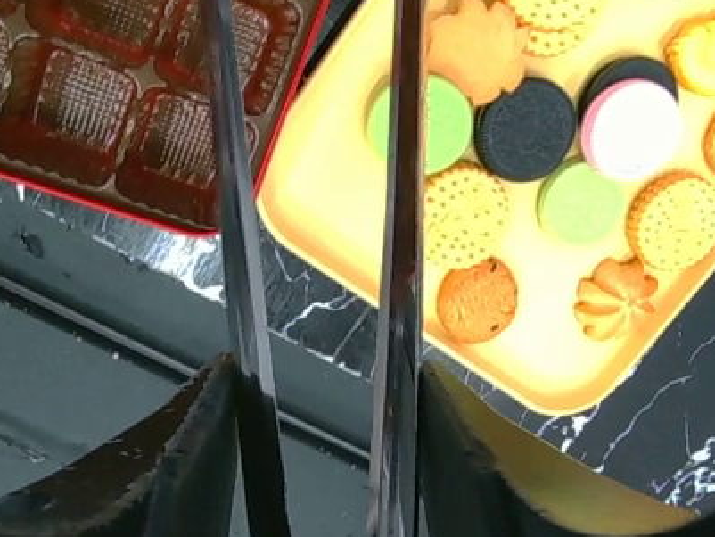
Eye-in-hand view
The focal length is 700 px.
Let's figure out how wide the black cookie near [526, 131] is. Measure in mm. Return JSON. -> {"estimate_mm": 46}
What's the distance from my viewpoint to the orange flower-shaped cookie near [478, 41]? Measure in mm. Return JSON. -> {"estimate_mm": 282}
